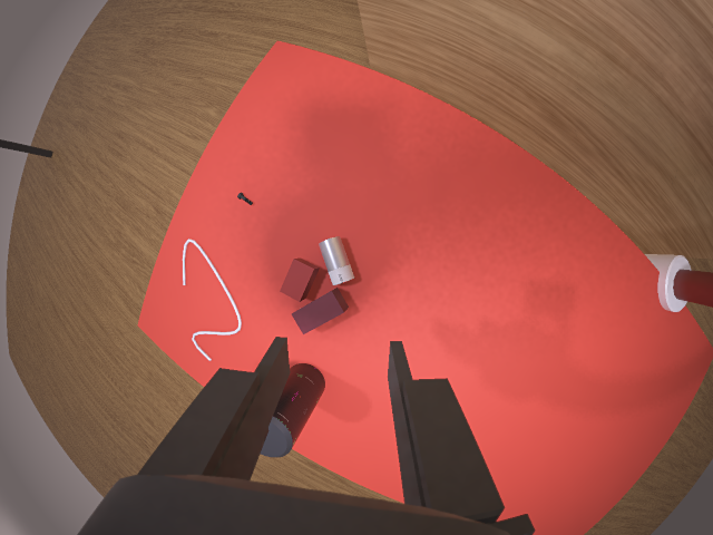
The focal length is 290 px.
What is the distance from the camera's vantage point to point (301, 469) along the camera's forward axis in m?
1.39

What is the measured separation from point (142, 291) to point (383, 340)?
5.847 ft

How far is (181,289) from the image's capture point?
14.82 inches

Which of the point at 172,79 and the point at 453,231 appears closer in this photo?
the point at 453,231

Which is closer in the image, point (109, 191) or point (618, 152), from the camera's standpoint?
point (618, 152)

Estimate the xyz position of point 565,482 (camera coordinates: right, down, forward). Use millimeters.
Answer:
(357, 366, 308)

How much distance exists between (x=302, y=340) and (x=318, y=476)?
1.52 meters

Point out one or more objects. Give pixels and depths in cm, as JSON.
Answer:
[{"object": "block", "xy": [320, 311], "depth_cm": 31.5}, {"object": "bolt", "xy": [244, 198], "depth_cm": 34.7}, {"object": "can", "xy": [293, 409], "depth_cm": 25.0}, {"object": "battery", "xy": [335, 260], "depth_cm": 31.5}]

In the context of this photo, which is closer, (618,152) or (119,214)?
(618,152)

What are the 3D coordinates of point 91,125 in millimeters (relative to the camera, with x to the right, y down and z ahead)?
(-2244, -1204, 1525)

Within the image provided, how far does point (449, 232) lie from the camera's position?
32.1cm

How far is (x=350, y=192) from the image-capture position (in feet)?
1.10

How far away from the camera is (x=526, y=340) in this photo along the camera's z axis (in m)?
0.31

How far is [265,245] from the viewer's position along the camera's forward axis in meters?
0.35

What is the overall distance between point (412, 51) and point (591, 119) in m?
0.41

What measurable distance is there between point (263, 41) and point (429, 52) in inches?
52.84

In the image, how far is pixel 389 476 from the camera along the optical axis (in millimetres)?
348

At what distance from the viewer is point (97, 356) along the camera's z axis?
161.0 cm
